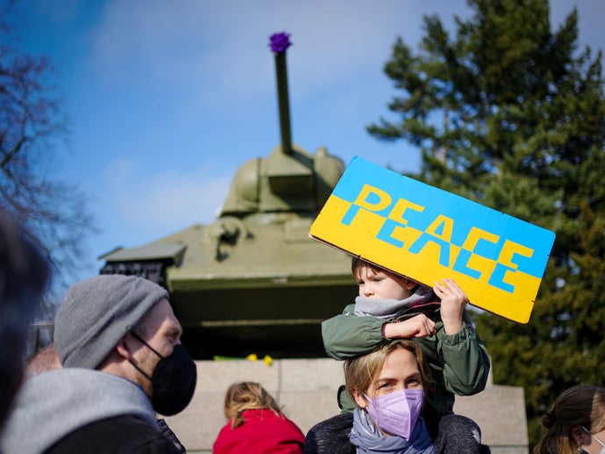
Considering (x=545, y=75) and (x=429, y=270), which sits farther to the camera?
(x=545, y=75)

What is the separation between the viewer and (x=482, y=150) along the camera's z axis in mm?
21320

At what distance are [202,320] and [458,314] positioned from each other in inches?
234

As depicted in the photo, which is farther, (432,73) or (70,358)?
(432,73)

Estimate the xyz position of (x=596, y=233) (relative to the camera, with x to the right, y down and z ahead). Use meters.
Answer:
(6.77, 0.14, 15.92)

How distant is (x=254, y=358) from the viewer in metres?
6.90

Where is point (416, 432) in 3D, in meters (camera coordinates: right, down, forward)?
(0.42, 0.76, 2.57)

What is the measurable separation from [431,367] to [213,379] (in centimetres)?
407

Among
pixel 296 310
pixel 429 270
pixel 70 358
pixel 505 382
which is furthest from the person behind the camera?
pixel 505 382

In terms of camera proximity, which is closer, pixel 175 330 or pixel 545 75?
pixel 175 330

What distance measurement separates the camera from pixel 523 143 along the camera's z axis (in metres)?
20.1

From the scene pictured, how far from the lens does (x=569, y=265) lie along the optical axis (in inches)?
737

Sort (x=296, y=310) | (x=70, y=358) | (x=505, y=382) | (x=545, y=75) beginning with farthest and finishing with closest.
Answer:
(x=545, y=75) → (x=505, y=382) → (x=296, y=310) → (x=70, y=358)

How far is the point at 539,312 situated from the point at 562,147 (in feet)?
24.1

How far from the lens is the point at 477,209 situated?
9.72ft

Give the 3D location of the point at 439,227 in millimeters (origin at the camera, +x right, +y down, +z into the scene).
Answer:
(580, 4, 2936)

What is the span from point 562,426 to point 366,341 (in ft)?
4.40

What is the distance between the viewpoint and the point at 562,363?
14.2 metres

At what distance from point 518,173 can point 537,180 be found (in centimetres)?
90

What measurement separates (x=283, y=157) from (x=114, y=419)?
7.51m

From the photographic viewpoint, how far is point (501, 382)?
13302 mm

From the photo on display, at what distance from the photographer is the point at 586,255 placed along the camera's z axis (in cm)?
1576

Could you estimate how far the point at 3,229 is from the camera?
106 centimetres
